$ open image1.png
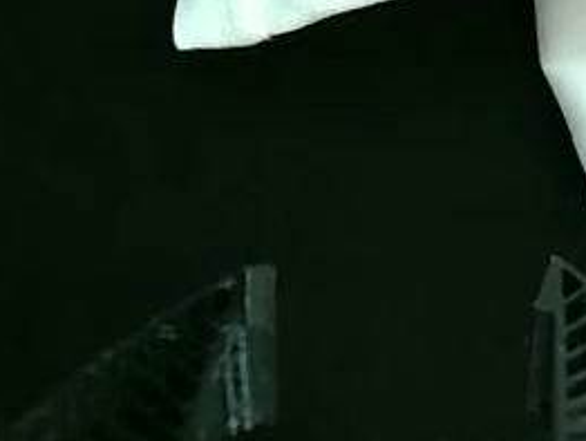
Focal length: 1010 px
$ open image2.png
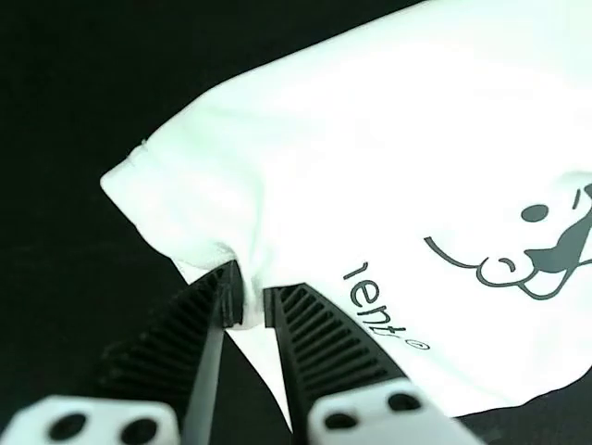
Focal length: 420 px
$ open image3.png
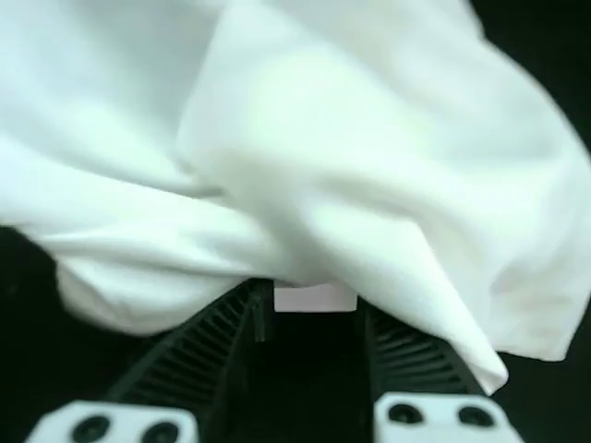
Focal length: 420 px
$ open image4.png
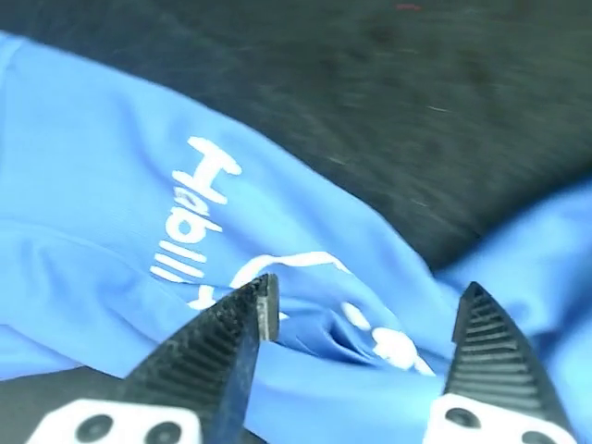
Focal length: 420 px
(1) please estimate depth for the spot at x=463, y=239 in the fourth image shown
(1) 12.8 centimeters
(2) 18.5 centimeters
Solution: 2
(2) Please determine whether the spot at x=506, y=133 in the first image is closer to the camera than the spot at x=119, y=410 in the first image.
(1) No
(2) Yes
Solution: 1
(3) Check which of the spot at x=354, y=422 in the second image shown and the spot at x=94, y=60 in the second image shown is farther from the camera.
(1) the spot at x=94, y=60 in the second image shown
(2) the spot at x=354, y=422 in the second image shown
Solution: 1
